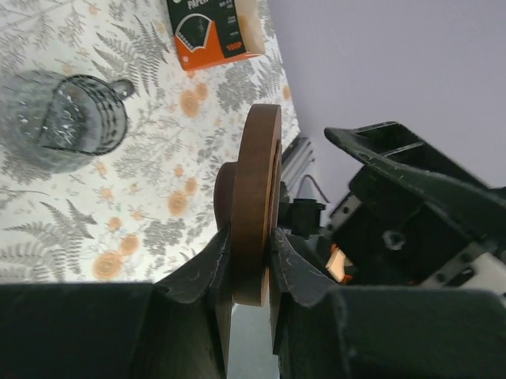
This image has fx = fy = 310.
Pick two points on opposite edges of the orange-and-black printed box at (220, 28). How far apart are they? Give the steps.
Real size ≈ 13.8 cm
Opposite edges: (174, 36), (259, 22)
Size in pixels = √((259 − 174)² + (36 − 22)²) = 86 px
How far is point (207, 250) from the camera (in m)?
0.106
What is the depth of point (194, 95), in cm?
54.0
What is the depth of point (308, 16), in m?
0.729
